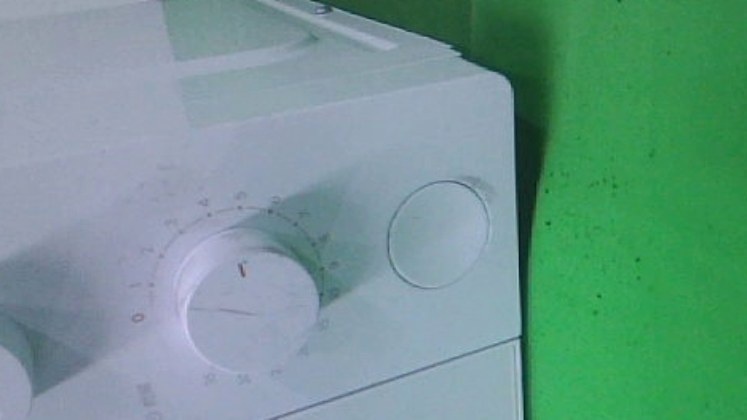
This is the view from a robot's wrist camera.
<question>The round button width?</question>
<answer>About 3.5 centimetres.</answer>
